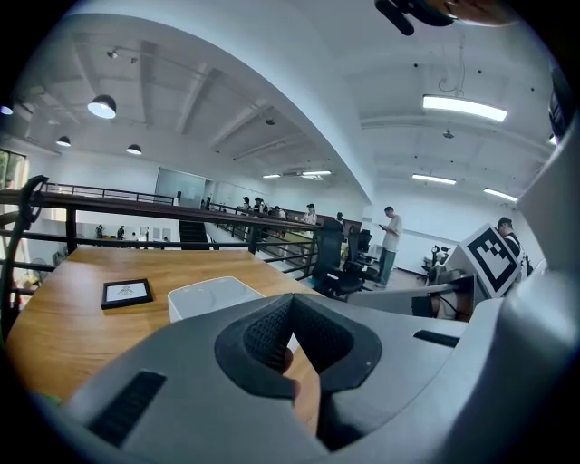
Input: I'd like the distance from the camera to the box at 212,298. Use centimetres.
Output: approximately 28.9cm
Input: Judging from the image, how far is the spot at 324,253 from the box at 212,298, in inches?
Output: approximately 65.5in
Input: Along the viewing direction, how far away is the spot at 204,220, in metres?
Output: approximately 0.877m
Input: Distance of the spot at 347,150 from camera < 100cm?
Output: no
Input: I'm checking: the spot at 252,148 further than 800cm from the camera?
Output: no
